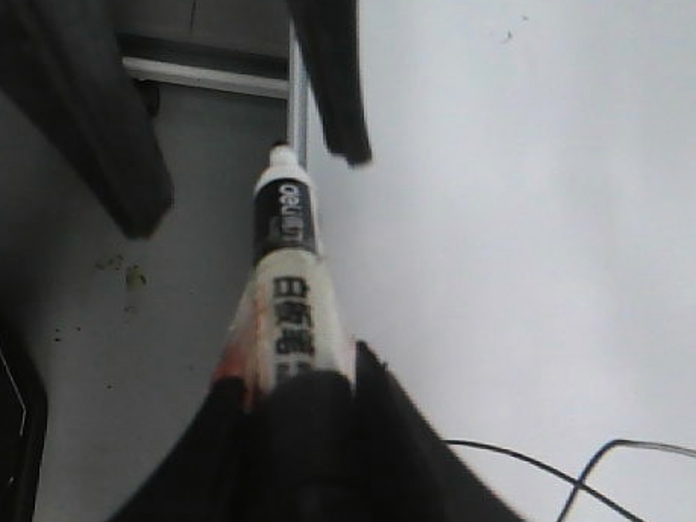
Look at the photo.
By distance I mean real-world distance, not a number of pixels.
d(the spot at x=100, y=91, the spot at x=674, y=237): 0.279 m.
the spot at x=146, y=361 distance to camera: 1.080 m.
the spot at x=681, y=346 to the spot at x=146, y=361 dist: 0.880 m.
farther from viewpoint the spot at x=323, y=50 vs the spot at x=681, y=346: The spot at x=681, y=346.
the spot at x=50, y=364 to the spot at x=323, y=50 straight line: 1.023 m.
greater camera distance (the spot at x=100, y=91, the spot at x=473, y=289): The spot at x=473, y=289.
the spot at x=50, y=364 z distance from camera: 1.040 m.
